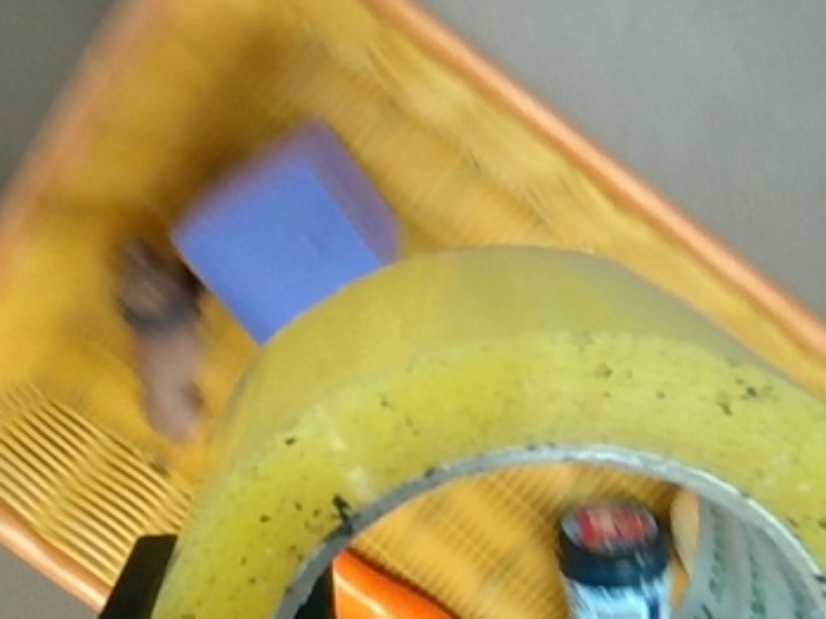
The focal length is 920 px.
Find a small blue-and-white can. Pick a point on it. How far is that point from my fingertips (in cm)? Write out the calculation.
Where the fingertips would meet: at (230, 582), depth ≈ 16.4 cm
Small blue-and-white can: at (610, 591), depth ≈ 39.1 cm
Ahead = object depth − fingertip depth = 39.1 − 16.4 = 22.7 cm
Right of the fingertips ≈ 14.8 cm
Down from the fingertips ≈ 8.7 cm
Distance = √(ahead² + right² + down²) = √(22.7² + 14.8² + 8.7²) = 28.5 cm
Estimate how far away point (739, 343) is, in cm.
12.2
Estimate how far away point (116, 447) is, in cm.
44.3
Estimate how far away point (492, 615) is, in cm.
44.6
